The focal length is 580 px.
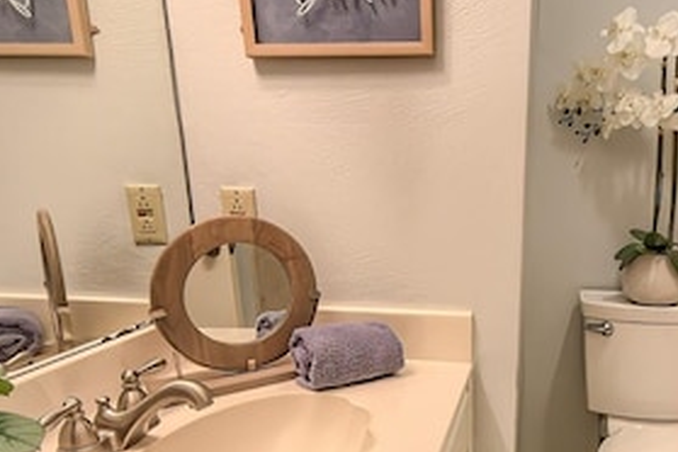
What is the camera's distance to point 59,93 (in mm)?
1088

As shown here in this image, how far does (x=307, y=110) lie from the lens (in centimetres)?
116

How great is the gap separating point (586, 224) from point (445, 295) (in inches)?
30.1

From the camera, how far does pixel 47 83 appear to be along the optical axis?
107 centimetres

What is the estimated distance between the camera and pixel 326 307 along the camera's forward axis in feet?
3.93

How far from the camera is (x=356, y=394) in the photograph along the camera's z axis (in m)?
0.98

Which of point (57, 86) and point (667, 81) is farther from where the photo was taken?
point (667, 81)

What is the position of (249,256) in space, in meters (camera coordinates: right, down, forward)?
(-0.15, 0.07, 1.21)

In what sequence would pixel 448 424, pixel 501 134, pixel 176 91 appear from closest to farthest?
1. pixel 448 424
2. pixel 501 134
3. pixel 176 91

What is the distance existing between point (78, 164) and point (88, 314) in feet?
0.81

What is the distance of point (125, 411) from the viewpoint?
2.87ft

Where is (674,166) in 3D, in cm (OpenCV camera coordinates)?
(93, -17, 146)

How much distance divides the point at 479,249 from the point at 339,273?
290mm

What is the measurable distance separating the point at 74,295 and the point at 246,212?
321mm

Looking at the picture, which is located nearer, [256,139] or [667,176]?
[256,139]

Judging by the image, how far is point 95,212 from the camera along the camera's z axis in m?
1.13

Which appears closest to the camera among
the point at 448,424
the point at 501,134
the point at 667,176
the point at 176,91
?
the point at 448,424

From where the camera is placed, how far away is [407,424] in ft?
2.78

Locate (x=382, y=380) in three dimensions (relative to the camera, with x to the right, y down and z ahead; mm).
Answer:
(88, 285, 1034)

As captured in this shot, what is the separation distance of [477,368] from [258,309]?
1.49ft

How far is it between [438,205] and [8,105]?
0.67 m

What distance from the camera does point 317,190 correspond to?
118 cm

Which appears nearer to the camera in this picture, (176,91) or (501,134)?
(501,134)
